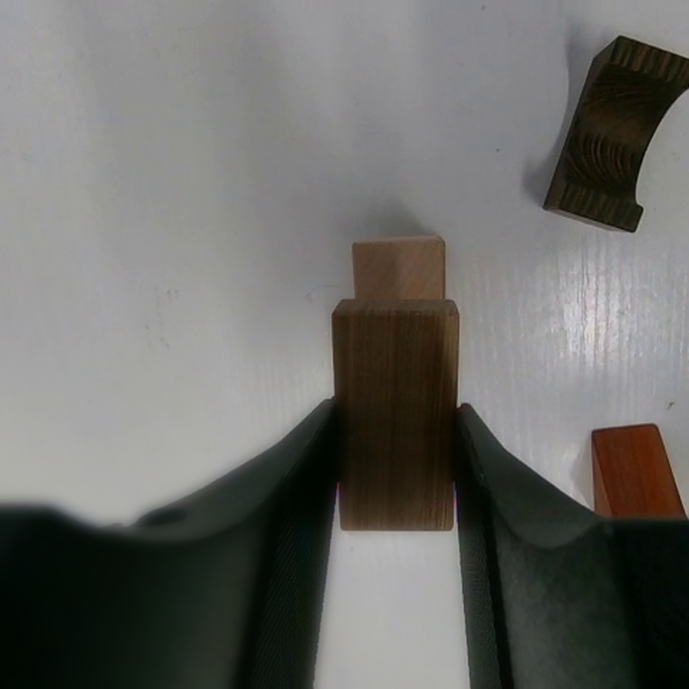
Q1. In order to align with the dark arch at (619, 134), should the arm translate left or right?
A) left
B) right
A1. B) right

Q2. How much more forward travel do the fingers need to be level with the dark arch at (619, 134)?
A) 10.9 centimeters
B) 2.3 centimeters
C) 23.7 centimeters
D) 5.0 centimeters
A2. A) 10.9 centimeters

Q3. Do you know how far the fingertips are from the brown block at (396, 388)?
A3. 1.7 centimeters

